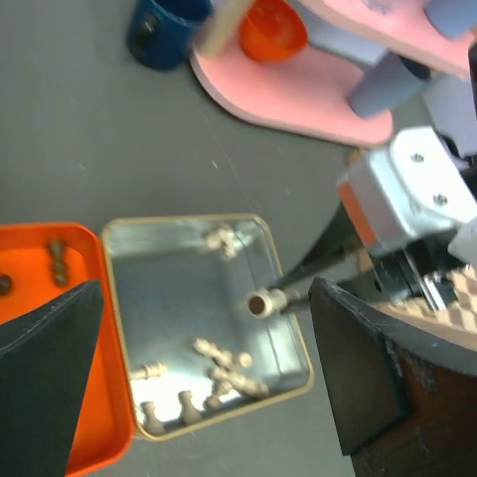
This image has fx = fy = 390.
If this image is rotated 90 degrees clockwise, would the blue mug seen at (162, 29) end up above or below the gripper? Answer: above
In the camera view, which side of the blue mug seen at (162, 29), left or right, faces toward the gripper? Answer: right
